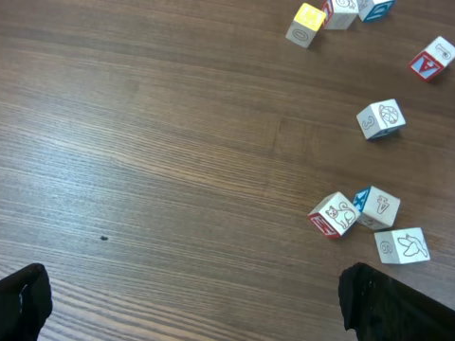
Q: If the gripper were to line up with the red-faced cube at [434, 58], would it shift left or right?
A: Right.
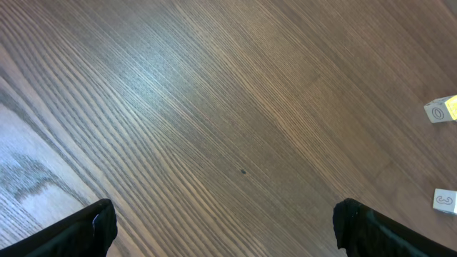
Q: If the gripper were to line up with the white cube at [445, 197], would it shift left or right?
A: Right.
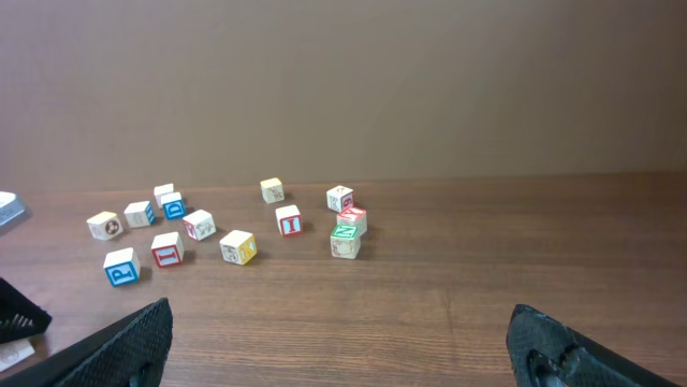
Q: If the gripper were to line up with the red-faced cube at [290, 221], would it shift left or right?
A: Left.
